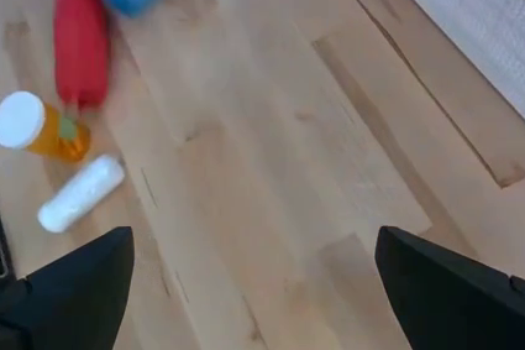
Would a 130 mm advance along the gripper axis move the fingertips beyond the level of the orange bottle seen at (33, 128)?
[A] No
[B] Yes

A

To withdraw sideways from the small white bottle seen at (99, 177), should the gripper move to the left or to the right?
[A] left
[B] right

B

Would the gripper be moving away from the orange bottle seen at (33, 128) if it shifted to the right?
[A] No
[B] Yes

B

